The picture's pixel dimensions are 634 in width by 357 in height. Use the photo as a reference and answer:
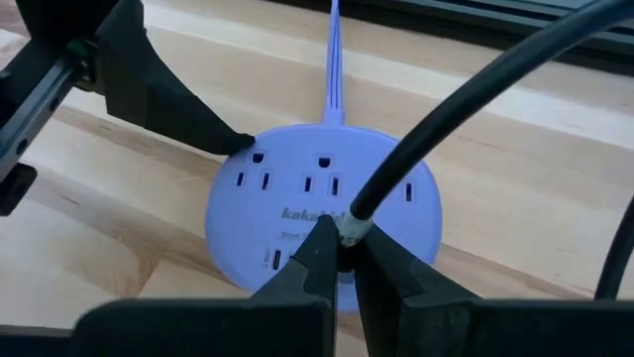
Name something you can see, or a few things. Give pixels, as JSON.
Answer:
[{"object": "black cable", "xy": [466, 109]}]

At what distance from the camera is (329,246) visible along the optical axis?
8.1 centimetres

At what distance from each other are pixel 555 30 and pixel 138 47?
12.5 centimetres

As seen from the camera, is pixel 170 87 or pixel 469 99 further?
pixel 170 87

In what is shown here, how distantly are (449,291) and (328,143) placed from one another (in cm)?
9.7

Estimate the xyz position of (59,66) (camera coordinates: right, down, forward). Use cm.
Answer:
(-9.7, -4.1, 12.0)

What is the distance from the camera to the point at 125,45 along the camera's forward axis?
4.50 inches

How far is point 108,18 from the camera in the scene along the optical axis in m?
0.109

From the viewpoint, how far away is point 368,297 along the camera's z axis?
0.080m

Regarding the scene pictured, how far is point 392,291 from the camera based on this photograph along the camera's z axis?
63 mm

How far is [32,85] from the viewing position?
11.6 centimetres

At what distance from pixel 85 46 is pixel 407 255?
136mm

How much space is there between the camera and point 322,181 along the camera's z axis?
0.141 m

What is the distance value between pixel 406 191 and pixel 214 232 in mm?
82

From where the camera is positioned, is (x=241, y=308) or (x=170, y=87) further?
(x=170, y=87)

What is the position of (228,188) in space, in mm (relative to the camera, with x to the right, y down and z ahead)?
(-38, 5, 140)

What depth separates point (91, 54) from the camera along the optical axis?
122 millimetres
